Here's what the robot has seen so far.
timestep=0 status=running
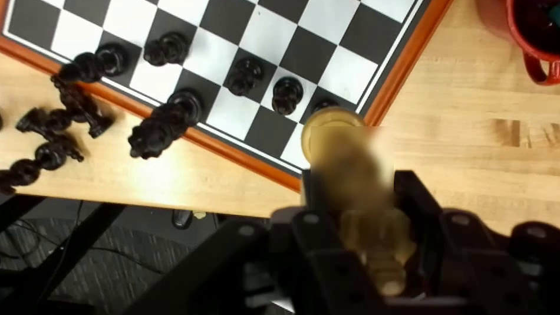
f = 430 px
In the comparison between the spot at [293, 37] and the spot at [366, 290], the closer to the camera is the spot at [366, 290].
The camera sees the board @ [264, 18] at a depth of 14.9 in.
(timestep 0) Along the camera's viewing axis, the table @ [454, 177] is 17.1 in out.
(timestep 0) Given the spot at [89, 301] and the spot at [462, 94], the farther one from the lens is the spot at [89, 301].
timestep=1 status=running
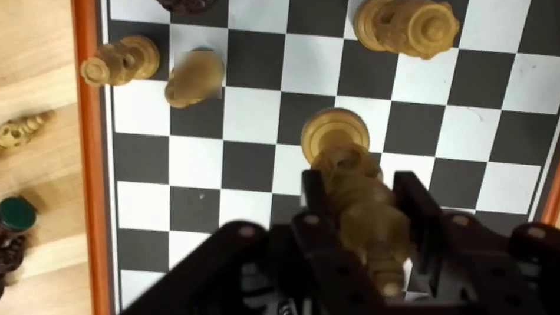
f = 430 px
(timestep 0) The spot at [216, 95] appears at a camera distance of 16.0 in.
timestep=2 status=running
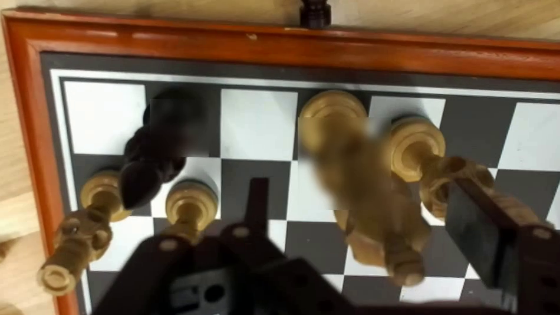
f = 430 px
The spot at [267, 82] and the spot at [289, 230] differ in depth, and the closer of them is the spot at [267, 82].
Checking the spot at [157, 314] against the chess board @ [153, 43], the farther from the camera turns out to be the chess board @ [153, 43].
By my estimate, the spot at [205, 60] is 8.8 in from the camera.
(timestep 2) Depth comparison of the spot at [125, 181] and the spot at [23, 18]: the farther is the spot at [23, 18].
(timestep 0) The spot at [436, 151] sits 16.7 in from the camera.
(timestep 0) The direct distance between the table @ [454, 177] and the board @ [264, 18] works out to 9.5 in.
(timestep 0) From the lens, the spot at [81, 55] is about 13.8 in away.
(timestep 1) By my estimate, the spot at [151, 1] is 11.4 in from the camera.
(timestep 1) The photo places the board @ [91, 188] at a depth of 13.6 in.
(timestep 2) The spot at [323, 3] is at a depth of 8.4 in.
